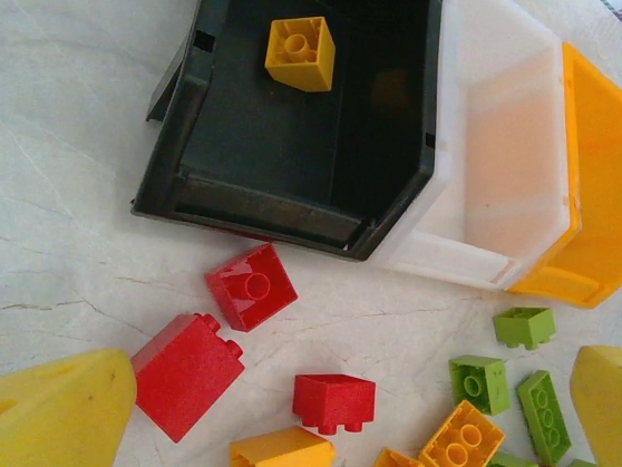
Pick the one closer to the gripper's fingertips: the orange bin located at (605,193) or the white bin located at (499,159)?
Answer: white bin
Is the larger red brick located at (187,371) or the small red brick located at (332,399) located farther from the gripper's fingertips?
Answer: small red brick
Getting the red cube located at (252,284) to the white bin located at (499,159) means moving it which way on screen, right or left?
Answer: right
